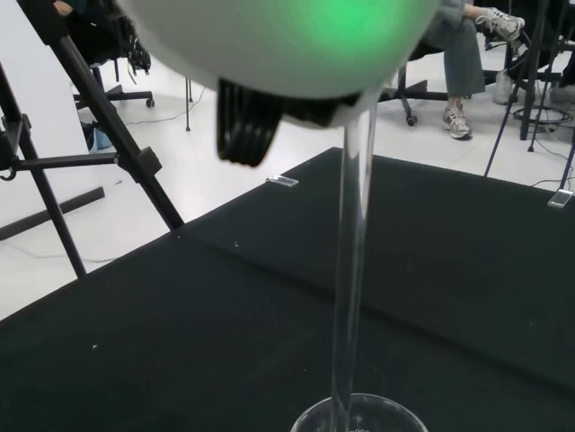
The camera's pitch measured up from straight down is 63°.
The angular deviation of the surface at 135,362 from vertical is 90°.
